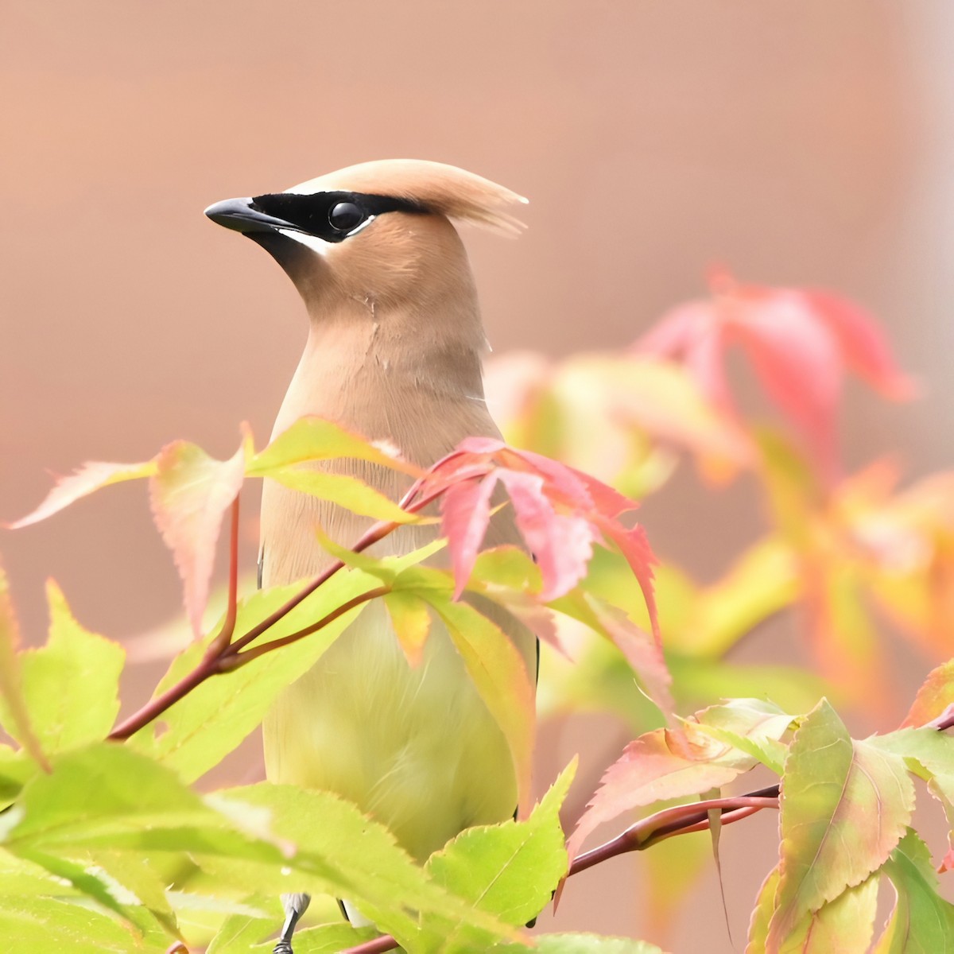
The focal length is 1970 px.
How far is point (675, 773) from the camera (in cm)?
24.5
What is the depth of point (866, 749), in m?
0.245
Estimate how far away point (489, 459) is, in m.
0.234
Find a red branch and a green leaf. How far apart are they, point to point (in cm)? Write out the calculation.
Red branch: at (233, 650), depth ≈ 23.1 cm
Green leaf: at (358, 857), depth ≈ 21.9 cm
Offset in the image plane ≈ 2.7 cm
Depth offset = 23.1 - 21.9 = 1.2 cm
Total distance = sqrt(offset in the image plane^2 + depth offset^2) = sqrt(2.7^2 + 1.2^2) = 3.0 cm
